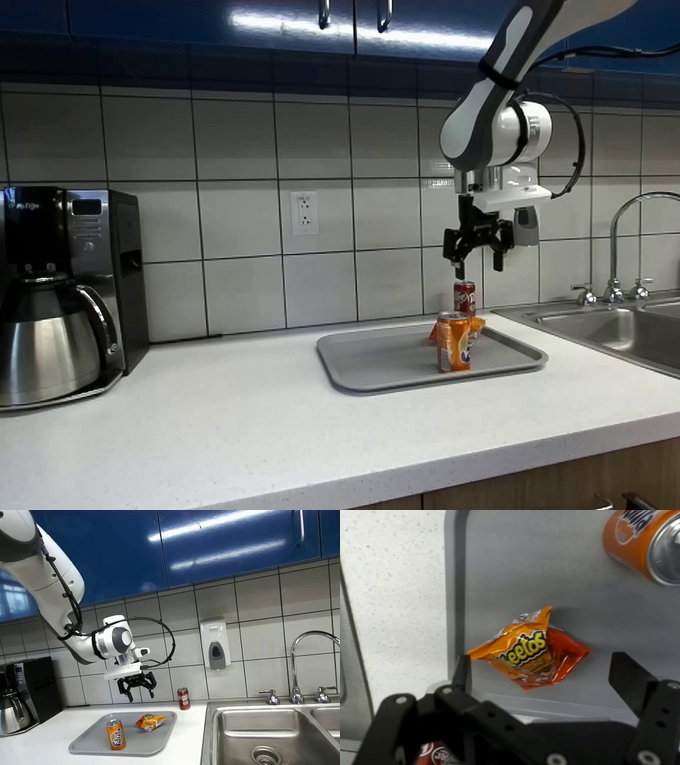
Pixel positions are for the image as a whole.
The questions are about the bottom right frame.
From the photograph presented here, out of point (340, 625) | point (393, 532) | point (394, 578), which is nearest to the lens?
point (393, 532)

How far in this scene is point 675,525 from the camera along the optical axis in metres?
0.175

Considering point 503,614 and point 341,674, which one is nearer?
point 503,614

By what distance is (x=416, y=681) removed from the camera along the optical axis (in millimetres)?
380

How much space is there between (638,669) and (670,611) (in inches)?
8.62

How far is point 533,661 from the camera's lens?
278 millimetres

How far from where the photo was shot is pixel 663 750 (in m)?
0.074

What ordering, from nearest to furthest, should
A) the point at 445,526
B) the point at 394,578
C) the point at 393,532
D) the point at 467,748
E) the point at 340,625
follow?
1. the point at 467,748
2. the point at 445,526
3. the point at 393,532
4. the point at 394,578
5. the point at 340,625

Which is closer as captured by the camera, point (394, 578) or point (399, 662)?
point (394, 578)

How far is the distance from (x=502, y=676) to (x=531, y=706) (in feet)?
0.210

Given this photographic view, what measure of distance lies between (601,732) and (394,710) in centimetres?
7.6

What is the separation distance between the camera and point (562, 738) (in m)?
0.087

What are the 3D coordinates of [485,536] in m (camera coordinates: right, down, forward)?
(-0.027, -0.110, 0.278)

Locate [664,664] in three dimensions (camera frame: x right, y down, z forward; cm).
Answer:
(19.6, 3.5, 34.6)

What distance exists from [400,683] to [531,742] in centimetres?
35.3

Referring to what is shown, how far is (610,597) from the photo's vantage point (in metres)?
0.307

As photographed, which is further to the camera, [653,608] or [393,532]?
[653,608]

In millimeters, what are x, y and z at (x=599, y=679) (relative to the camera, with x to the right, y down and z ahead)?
(120, 56, 361)

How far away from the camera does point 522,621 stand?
291 millimetres

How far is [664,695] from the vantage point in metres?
0.106

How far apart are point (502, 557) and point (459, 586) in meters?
0.059

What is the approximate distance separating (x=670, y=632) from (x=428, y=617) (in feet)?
0.982

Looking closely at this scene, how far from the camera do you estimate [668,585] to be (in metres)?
0.195
